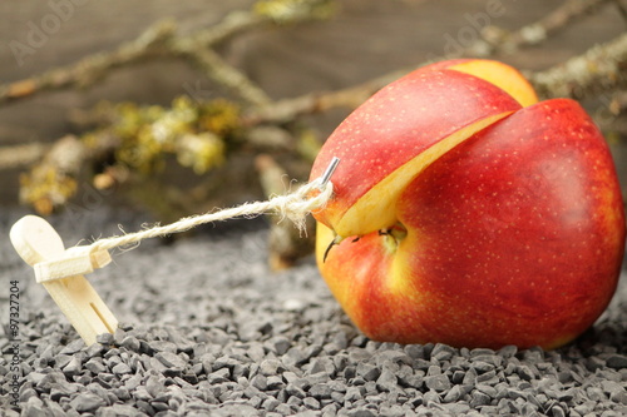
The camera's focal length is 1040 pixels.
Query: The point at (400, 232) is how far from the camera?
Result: From the viewpoint of this photo, the point at (400, 232) is 24.9 cm away.
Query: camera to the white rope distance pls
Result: The white rope sits 23.0 cm from the camera.
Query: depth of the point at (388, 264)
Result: By my estimate, the point at (388, 264) is 25.1 cm from the camera.
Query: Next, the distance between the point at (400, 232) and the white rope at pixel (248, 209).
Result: As the crow flies, the point at (400, 232) to the white rope at pixel (248, 209) is 4.0 cm.
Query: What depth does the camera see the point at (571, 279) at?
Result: The photo places the point at (571, 279) at a depth of 24.1 cm.
